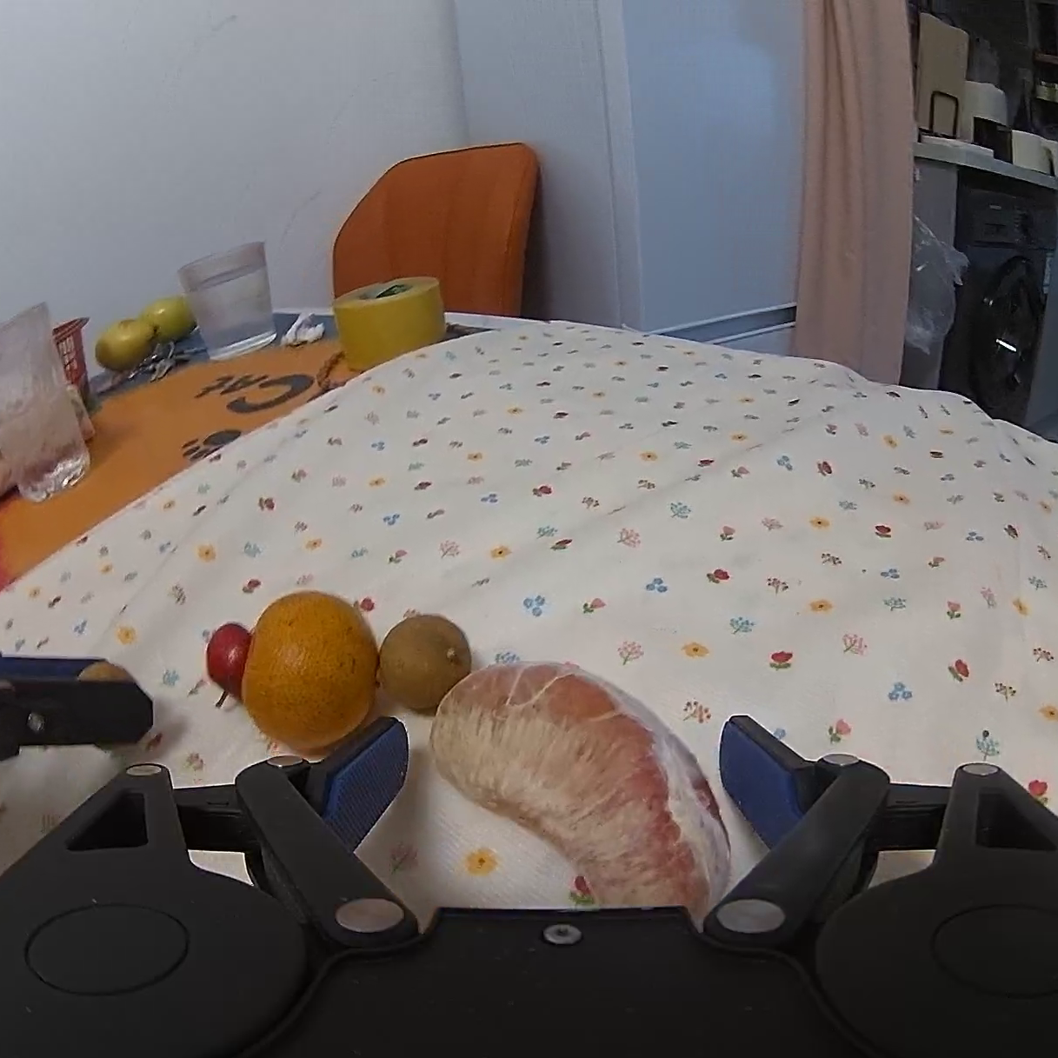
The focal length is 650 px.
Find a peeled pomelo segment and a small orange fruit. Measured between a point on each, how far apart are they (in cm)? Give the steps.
Peeled pomelo segment: at (545, 747), depth ≈ 14.9 cm
Small orange fruit: at (314, 657), depth ≈ 15.4 cm
Offset across the image ≈ 6.2 cm
Depth offset = 15.4 − 14.9 = 0.5 cm
Straight-line distance = √(offset across the image² + depth offset²) = √(6.2² + 0.5²) = 6.2 cm
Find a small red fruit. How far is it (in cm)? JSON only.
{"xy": [227, 653], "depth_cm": 17.7}
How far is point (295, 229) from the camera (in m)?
1.02
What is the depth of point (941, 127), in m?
1.03
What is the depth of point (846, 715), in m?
0.16
